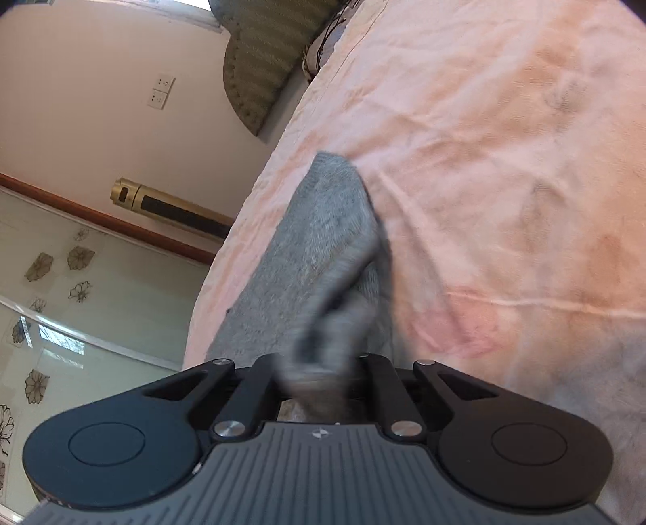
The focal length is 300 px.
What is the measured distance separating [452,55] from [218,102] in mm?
1281

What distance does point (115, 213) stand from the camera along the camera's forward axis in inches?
52.79

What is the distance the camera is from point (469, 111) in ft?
0.411

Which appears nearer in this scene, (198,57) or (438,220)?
(438,220)

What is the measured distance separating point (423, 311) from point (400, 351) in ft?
0.070

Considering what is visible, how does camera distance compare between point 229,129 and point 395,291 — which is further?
point 229,129

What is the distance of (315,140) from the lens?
341 millimetres

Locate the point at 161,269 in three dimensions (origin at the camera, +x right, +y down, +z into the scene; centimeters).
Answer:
(-81.1, -0.8, 140.0)

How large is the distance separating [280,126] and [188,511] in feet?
4.660

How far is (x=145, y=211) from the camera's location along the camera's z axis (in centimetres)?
116.0

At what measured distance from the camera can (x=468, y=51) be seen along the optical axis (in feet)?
0.438

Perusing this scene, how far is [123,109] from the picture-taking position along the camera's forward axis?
1.048 metres

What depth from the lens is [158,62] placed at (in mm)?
966

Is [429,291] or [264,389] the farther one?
[429,291]

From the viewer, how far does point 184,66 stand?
1009 mm

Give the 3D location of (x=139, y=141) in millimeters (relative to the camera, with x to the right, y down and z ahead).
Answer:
(-865, -622, 1163)

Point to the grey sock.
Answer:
(323,241)

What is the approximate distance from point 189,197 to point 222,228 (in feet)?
0.947
